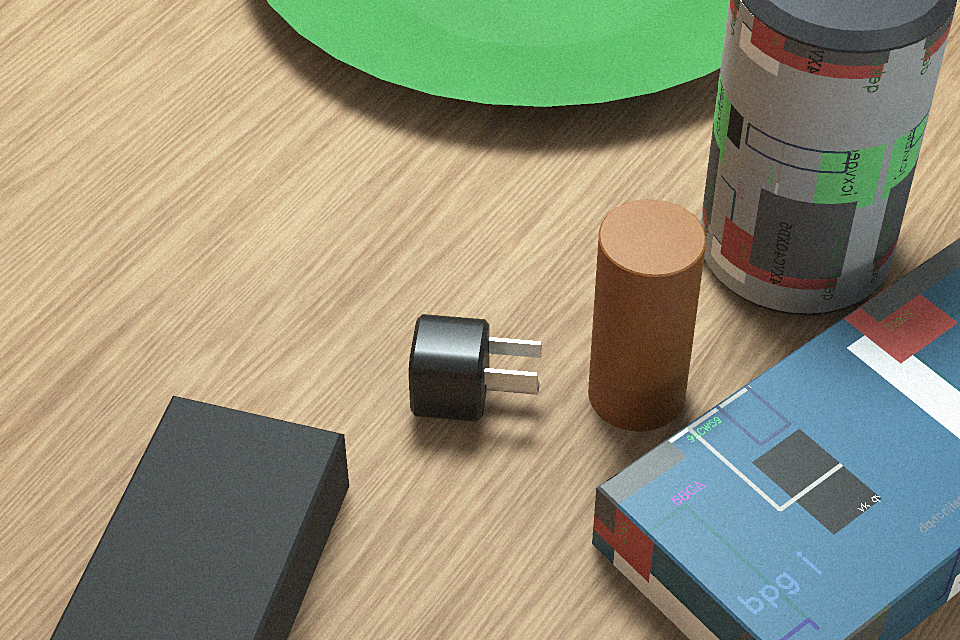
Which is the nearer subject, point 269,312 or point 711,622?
point 711,622

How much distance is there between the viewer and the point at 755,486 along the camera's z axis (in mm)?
519

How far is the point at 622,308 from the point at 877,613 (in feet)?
0.372

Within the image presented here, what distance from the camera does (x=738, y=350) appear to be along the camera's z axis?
0.593 metres

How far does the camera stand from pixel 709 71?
2.150 feet

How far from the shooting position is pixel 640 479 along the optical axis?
0.521 metres

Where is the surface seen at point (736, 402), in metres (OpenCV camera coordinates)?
(0.077, 0.025, 0.539)

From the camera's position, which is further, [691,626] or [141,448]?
[141,448]

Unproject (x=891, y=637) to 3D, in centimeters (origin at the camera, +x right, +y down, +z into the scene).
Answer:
(11.7, 9.0, 51.2)

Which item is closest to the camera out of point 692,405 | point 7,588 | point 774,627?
point 774,627

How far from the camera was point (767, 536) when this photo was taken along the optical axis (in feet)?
1.666

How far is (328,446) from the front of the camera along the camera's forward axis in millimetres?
531

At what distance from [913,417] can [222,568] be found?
0.208 m

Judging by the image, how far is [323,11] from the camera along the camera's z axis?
2.247 ft

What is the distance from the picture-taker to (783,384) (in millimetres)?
544

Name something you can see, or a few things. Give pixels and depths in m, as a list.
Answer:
- cylinder (644, 313): 0.527 m

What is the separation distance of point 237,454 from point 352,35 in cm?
20.8

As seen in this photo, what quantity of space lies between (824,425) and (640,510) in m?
0.064
